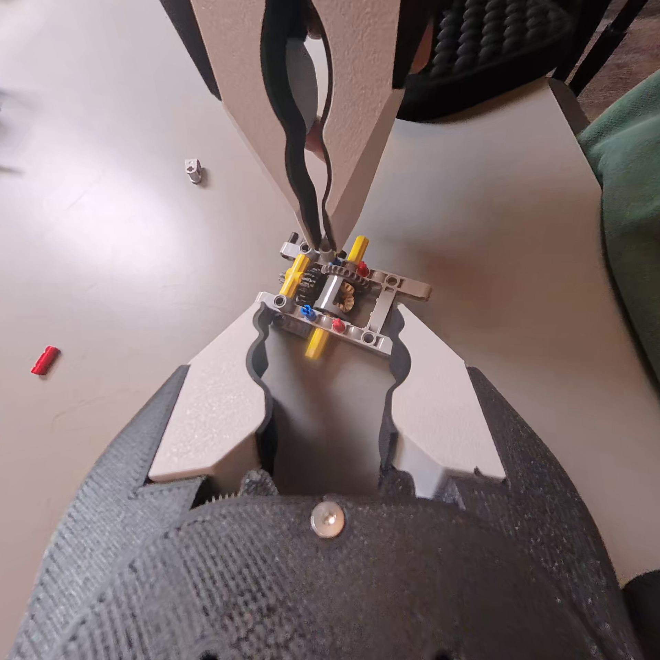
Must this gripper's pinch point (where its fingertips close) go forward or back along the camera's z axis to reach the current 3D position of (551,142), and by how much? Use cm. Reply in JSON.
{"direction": "forward", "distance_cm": 5.0}

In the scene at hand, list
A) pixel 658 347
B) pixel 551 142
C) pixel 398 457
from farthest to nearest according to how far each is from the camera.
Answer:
pixel 551 142 > pixel 658 347 > pixel 398 457

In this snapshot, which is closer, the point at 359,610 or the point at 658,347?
the point at 359,610

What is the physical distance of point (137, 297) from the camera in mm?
163

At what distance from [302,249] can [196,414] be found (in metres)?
0.107

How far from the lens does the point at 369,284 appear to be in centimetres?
15.0

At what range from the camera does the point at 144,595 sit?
0.041 meters

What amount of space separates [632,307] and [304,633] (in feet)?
0.688

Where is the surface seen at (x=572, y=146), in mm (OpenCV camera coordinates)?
(176, -133, 201)

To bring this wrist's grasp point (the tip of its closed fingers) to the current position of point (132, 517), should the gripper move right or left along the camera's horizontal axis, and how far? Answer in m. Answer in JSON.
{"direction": "left", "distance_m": 0.038}

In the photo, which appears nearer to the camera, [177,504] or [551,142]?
[177,504]

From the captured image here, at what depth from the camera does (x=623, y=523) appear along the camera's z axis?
0.128 m

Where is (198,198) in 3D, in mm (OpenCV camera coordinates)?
(-88, -88, 185)

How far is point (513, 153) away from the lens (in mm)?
199

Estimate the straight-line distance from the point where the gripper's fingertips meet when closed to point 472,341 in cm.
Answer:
8.3

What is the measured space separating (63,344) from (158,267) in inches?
2.55

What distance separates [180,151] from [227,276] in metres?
0.110

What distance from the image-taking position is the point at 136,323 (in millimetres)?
158

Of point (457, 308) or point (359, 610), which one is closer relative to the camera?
point (359, 610)

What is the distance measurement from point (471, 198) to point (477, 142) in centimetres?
5.2

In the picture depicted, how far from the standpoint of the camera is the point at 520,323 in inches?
6.26

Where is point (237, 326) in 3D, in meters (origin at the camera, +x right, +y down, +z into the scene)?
(-0.037, -0.002, 0.111)

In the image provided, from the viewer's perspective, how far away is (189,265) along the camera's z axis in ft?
0.556

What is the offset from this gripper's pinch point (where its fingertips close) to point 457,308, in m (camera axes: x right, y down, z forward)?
(0.074, 0.002, 0.009)

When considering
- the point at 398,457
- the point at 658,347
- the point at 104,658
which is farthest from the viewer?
the point at 658,347

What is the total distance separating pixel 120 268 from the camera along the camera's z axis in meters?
0.169

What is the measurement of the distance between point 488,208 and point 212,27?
17.3 cm
